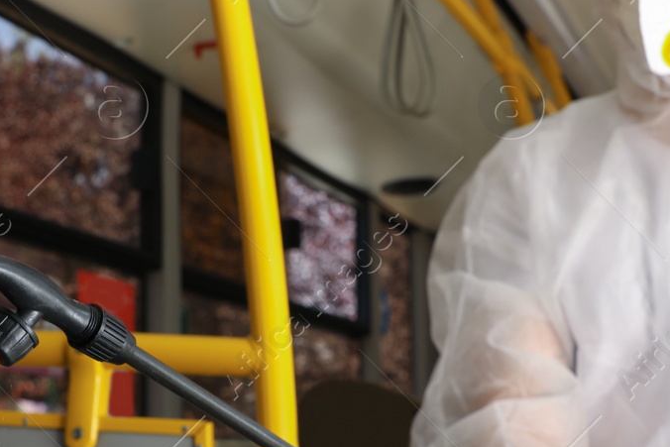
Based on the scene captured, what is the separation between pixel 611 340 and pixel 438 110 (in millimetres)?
2798

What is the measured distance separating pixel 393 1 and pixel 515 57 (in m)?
0.63

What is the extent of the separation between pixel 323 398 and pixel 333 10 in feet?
4.44

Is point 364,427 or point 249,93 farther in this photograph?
point 364,427

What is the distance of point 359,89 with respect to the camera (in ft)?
12.1

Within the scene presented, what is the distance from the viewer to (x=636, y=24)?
1502 mm

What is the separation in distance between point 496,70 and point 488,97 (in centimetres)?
23

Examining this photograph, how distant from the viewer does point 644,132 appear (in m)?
1.54

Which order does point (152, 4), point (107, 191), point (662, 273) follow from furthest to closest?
point (107, 191) → point (152, 4) → point (662, 273)

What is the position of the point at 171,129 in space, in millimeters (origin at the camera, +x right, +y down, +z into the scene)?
(-554, -317, 3909)

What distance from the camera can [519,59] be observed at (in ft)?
12.9

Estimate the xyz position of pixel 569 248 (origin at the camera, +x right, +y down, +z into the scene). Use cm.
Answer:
(30, 3, 148)

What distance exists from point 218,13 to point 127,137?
2422 mm

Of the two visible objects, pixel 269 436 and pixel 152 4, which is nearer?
pixel 269 436

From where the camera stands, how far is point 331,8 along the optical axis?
3.17 meters

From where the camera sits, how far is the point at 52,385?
2.77 meters

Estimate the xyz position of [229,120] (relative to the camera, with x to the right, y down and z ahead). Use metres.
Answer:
(-0.13, -0.13, 1.43)

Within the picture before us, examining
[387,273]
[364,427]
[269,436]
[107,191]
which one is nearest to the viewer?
[269,436]

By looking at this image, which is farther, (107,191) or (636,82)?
(107,191)

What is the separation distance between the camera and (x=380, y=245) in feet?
18.8

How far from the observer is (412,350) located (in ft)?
20.4

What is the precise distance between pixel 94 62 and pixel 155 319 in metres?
0.86

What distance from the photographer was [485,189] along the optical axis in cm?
161
